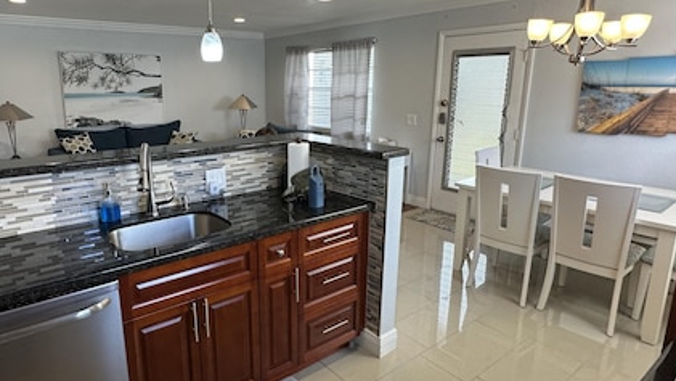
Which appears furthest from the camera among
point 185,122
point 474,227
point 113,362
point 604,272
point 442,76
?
point 185,122

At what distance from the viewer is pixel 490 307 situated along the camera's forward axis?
3036 millimetres

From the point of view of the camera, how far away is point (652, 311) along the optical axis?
8.87 feet

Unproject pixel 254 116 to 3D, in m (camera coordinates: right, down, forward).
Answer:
(-1.49, -1.30, 7.09)

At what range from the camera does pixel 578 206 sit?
276 cm

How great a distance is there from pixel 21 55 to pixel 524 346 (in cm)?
589

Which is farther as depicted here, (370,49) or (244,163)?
(370,49)

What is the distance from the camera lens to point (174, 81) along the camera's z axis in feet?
19.5

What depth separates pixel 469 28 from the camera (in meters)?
4.36

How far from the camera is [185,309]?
1589 mm

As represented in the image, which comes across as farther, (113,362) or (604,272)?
(604,272)

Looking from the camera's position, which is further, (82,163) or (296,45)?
(296,45)

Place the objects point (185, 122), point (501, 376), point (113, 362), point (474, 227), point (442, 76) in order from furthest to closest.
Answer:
point (185, 122) > point (442, 76) > point (474, 227) > point (501, 376) > point (113, 362)

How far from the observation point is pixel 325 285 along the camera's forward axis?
2127 mm

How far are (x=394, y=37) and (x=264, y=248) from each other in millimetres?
3924

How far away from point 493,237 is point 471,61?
2094 mm

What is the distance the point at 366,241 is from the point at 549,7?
297 centimetres

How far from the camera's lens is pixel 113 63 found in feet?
17.2

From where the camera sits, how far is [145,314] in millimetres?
1483

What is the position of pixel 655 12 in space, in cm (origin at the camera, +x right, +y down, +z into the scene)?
(231, -133, 337)

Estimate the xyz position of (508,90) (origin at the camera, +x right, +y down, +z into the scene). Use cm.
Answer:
(159, -96, 421)

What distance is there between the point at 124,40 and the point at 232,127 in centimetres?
214

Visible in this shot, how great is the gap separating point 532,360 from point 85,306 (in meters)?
2.30
